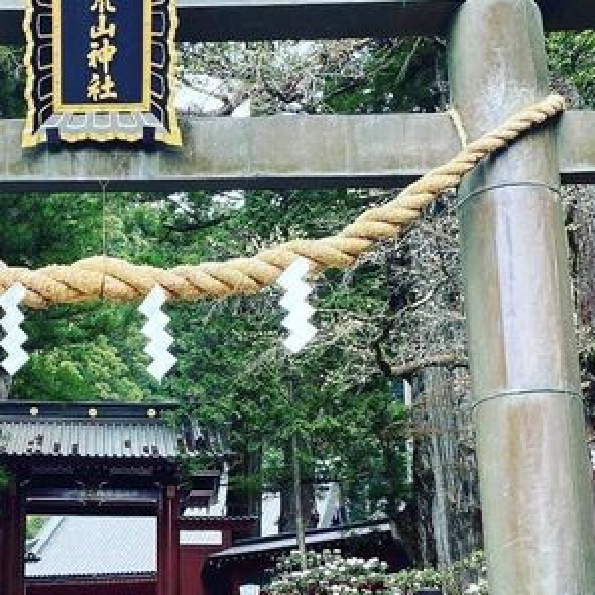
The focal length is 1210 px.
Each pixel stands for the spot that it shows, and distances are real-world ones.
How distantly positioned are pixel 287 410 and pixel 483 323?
12.0 m

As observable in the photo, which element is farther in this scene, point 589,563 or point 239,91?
point 239,91

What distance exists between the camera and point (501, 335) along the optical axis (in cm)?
676

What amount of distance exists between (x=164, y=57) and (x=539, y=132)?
2.14 metres

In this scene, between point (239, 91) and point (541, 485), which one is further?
point (239, 91)

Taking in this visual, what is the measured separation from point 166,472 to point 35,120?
18654mm

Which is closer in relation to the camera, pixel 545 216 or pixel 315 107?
pixel 545 216

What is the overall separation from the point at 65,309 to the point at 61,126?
1317 centimetres

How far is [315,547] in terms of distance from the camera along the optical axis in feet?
75.5

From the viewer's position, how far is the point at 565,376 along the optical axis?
668 cm

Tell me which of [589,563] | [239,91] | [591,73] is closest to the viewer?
[589,563]

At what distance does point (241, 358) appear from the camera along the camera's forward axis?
19.3 m

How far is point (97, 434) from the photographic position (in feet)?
81.4

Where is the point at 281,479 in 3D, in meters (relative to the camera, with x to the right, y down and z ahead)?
(-0.29, 3.34, 22.17)

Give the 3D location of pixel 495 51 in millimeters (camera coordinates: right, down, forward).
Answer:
(1107, -1385, 7226)

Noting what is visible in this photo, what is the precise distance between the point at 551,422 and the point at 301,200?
10222 millimetres

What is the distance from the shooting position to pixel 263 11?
735 cm

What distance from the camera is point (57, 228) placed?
60.4 ft

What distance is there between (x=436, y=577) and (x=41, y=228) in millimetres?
7771

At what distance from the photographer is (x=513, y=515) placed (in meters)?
6.45

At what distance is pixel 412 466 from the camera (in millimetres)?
19358

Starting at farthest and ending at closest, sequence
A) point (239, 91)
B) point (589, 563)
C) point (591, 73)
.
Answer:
point (239, 91)
point (591, 73)
point (589, 563)

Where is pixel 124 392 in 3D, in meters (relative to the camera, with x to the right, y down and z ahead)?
(-5.49, 2.99, 38.02)
